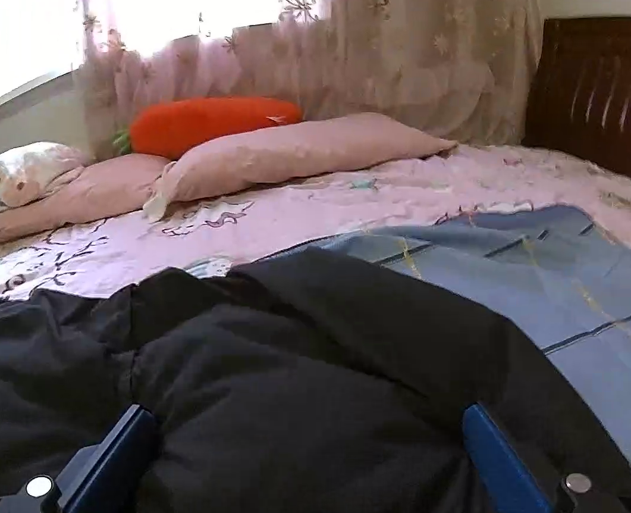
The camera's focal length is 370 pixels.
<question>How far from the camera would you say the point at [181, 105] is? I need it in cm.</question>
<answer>Approx. 93.7 cm.</answer>
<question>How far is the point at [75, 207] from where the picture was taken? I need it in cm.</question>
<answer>Approx. 71.2 cm.</answer>
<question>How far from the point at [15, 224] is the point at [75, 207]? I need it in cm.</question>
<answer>Approx. 18.8 cm.</answer>
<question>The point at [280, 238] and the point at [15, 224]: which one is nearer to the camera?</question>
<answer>The point at [280, 238].</answer>
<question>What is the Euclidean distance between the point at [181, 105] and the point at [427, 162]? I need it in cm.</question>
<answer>Approx. 68.2 cm.</answer>
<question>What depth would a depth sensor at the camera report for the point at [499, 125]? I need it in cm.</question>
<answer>Approx. 112.3 cm.</answer>
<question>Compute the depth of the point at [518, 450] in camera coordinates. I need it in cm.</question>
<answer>Approx. 7.6 cm.</answer>
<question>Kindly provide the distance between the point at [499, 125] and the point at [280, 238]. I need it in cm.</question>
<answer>Approx. 104.7 cm.</answer>
